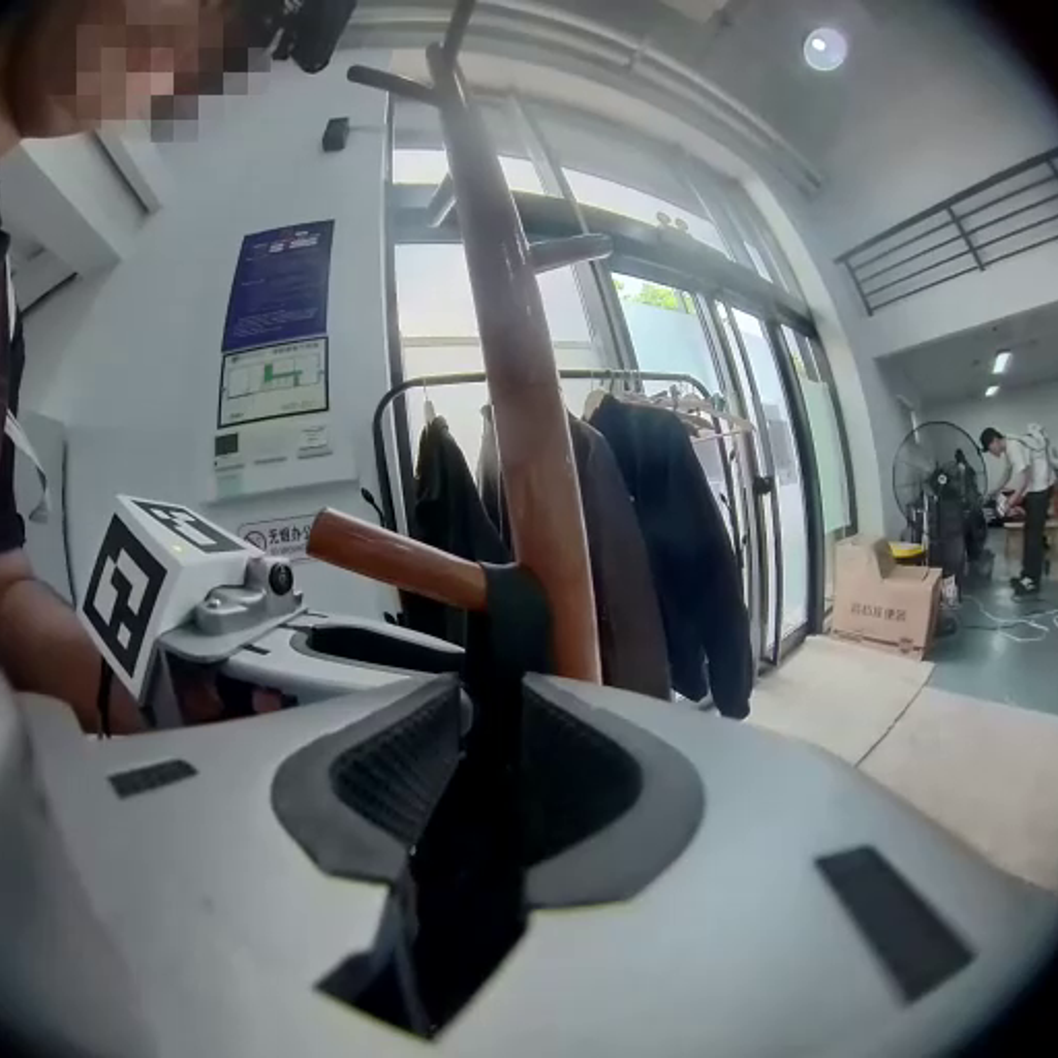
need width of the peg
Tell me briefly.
The peg: about 0.017 m.
